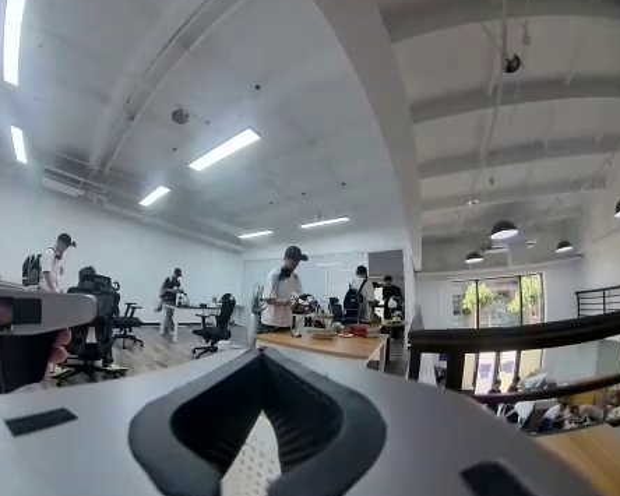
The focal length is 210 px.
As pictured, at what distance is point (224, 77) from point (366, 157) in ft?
9.025

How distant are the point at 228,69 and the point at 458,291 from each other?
311.53 inches

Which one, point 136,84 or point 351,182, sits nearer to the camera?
point 136,84

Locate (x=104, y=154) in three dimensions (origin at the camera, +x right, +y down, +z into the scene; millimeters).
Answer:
(-3722, -1785, 2547)

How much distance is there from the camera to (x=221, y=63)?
70.95 inches

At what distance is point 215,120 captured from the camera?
268.4 cm

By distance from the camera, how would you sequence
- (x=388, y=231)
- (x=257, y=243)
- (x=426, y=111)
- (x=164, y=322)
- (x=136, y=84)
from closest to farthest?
(x=136, y=84) < (x=426, y=111) < (x=164, y=322) < (x=388, y=231) < (x=257, y=243)

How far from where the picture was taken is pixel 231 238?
635.8 centimetres

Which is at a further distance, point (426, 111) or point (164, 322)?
point (164, 322)

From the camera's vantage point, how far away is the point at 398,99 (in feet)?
3.291

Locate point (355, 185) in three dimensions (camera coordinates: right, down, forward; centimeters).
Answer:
(106.0, -142.1, 478.7)

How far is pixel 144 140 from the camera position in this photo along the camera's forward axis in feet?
8.893

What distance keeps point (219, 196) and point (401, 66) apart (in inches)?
186.68

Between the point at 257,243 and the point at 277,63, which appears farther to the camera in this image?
the point at 257,243

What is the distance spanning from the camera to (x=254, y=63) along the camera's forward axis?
1.900 metres

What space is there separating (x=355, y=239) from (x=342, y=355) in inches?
174.41

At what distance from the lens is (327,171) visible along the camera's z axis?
13.926 ft

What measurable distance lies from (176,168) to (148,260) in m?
2.523

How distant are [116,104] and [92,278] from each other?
239.4 centimetres

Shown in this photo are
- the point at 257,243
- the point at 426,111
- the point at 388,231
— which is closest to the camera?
the point at 426,111

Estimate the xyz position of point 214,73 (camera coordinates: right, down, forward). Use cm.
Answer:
(-104.3, -211.8, 190.7)

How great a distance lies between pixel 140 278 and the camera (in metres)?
4.129

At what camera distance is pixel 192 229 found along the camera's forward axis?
522.2 cm
